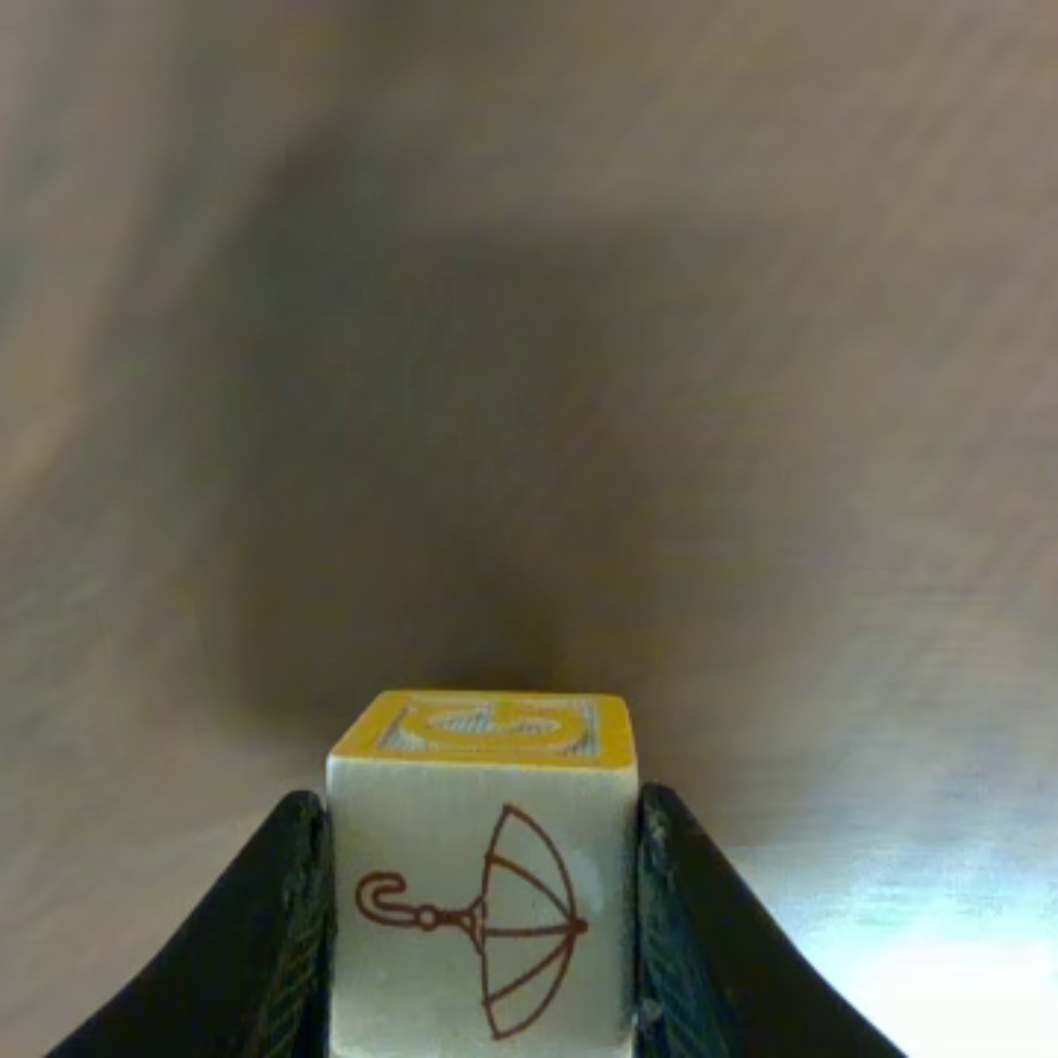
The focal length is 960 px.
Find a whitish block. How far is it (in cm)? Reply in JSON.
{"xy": [483, 780], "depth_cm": 8.7}
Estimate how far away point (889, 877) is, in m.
0.118
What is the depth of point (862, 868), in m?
0.118
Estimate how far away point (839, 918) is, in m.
0.119
